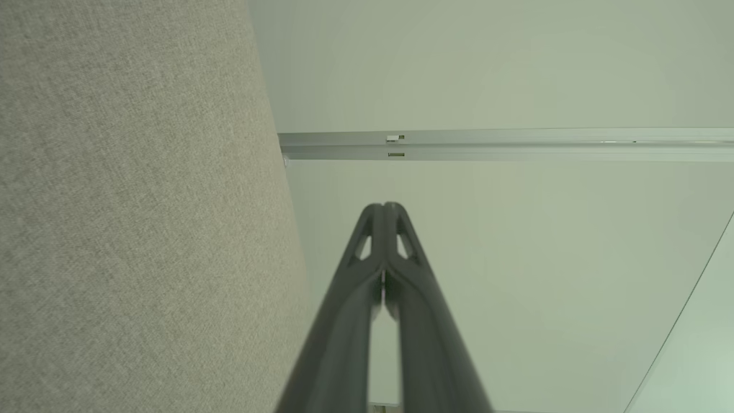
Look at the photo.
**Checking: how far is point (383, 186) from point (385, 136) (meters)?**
0.109m

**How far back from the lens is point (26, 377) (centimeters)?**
14.0cm

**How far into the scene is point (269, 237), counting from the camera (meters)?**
0.378m

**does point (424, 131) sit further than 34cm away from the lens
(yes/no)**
yes

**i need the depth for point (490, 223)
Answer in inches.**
29.4in

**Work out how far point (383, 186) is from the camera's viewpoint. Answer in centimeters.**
73.3cm

